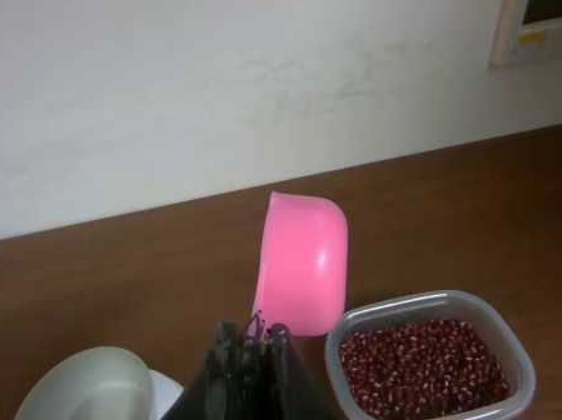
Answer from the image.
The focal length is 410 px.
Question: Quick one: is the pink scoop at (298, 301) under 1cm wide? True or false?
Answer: false

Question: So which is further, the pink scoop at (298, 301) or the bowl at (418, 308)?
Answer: The bowl is farther.

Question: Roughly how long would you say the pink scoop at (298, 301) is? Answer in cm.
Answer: Maybe 3.9cm.

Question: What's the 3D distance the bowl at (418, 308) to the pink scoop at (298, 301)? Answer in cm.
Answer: It's about 32.8cm.

